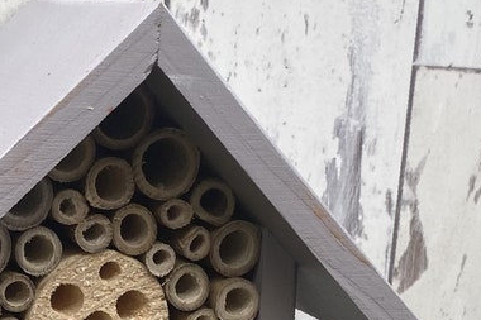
1. If you measured from the camera, how much farther would the point at (x=266, y=52) be than the point at (x=57, y=122)? Answer in a sentence.
It's 0.146 m deeper.
2. does the wooden insect house sit further than 1 m away from the lens
no
3. what depth is the bamboo tube @ (x=165, y=163) at
Answer in a sentence.
The camera is 0.487 m from the bamboo tube @ (x=165, y=163).
4. Say the depth of the point at (x=81, y=261). Tell me briefly.
0.466 m, roughly.
